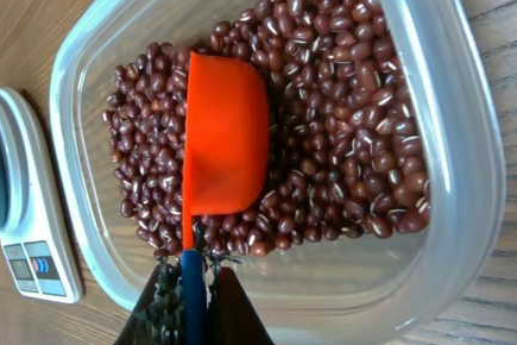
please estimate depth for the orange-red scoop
Looks like 0.122 m.

